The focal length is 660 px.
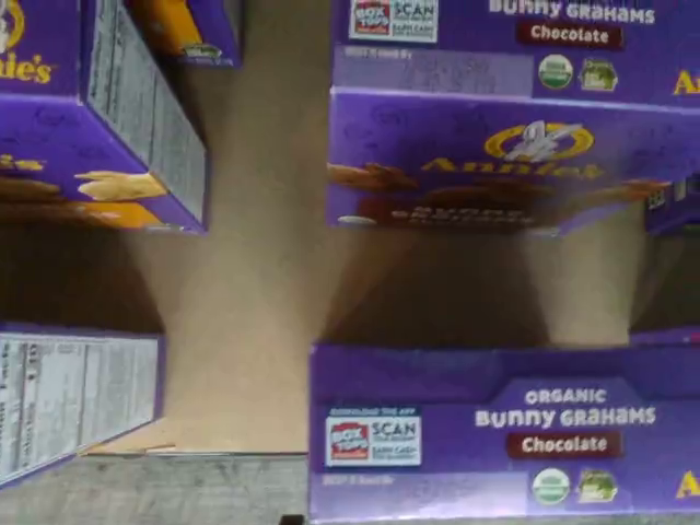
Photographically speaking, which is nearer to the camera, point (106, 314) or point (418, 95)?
point (418, 95)

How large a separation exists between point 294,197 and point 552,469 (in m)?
0.247

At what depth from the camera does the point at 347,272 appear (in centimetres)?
38.1

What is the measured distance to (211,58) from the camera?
377mm

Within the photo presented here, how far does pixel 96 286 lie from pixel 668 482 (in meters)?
0.302

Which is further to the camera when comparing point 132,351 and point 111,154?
point 132,351

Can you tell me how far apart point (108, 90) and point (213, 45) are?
16.5 centimetres

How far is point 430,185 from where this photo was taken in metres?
0.289

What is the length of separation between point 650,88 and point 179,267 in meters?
0.259

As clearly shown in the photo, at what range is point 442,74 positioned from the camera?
203 millimetres

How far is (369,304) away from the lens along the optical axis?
0.381m

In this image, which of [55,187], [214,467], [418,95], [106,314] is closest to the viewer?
[418,95]

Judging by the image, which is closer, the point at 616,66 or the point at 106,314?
the point at 616,66

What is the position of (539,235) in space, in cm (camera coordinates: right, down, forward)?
(10.6, -2.3, 38.8)

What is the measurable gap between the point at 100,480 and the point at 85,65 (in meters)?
0.315

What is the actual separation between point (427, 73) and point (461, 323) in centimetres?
20.5

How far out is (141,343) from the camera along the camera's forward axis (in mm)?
318

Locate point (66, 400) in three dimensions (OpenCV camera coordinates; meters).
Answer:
(-0.100, 0.043, 0.226)

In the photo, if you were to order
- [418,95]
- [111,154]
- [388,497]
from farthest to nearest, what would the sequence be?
[111,154]
[418,95]
[388,497]

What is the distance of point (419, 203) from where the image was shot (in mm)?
322

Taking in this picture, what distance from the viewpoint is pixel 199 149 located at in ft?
1.144

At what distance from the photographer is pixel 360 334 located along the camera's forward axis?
14.90 inches

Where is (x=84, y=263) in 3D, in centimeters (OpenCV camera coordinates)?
(-15.3, -0.6, 36.9)
